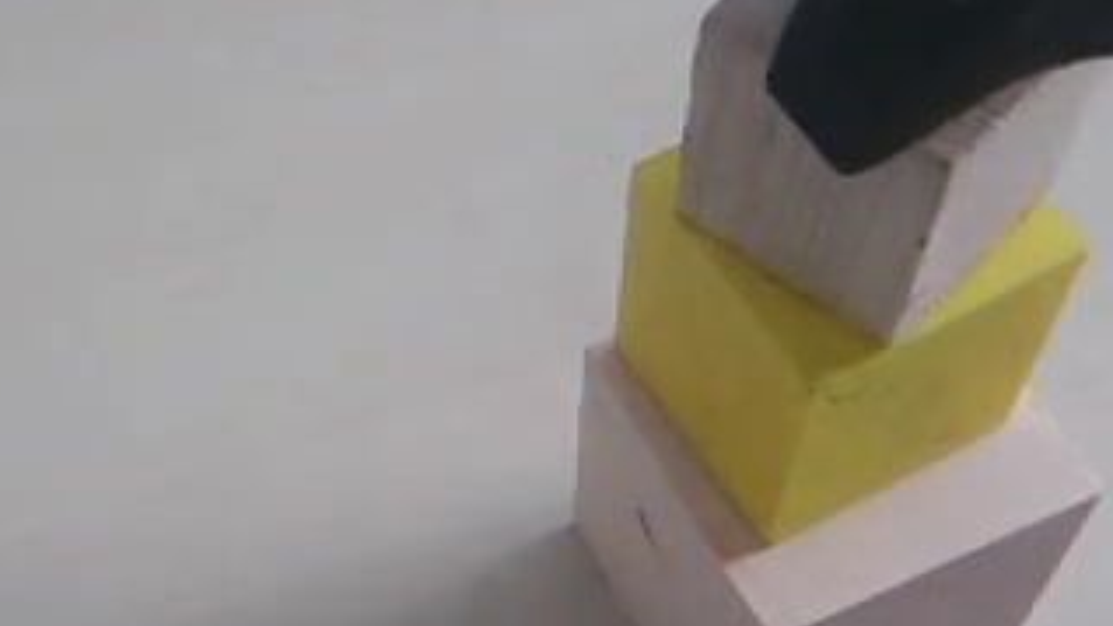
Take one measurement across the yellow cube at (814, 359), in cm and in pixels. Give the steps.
True span: about 8.2 cm
Endpoints: (618, 330), (1023, 391)
Span in pixels = sqrt((1023 - 618)^2 + (391 - 330)^2) = 410 px
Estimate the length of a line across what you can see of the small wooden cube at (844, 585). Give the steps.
True span: about 10.3 cm
Endpoints: (591, 550), (1028, 612)
Span in pixels = sqrt((1028 - 591)^2 + (612 - 550)^2) = 441 px
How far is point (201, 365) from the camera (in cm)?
48.6
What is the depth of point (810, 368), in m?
0.305
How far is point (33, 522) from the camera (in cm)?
46.2
